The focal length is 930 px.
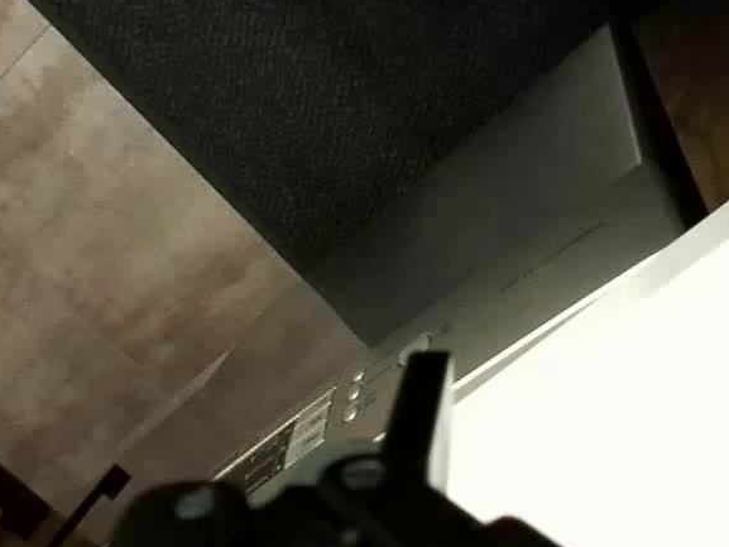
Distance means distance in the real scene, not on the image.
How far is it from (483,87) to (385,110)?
13.0 cm

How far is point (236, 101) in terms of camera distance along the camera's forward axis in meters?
1.247

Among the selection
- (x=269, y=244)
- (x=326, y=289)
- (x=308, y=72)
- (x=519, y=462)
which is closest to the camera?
(x=519, y=462)

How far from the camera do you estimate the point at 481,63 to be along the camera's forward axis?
116.1cm

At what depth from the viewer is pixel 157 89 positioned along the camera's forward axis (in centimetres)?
126.5

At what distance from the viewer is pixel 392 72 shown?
119.0cm

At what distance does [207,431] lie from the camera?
31.86 inches

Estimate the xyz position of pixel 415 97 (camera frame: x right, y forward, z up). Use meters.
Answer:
(0.067, 1.196, 0.224)

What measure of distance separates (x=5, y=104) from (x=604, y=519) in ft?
3.786

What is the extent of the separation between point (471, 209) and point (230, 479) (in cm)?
30.0

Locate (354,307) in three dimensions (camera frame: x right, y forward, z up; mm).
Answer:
(-7, 774, -28)

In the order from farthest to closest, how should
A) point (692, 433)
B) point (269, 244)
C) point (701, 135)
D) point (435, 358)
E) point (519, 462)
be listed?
point (269, 244)
point (701, 135)
point (519, 462)
point (692, 433)
point (435, 358)

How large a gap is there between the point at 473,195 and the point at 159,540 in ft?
2.266

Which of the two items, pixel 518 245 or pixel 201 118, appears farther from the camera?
pixel 201 118

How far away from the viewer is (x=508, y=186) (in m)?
0.694

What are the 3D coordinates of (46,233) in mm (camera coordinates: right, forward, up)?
(-431, 1380, 55)

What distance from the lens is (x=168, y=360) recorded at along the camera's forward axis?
1418 mm

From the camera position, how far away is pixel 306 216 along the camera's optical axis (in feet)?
4.216

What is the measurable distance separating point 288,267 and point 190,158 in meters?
0.192

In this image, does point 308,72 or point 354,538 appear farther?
point 308,72

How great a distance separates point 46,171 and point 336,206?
39.6cm

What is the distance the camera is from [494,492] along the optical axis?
0.391 metres

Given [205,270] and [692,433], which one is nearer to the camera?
[692,433]
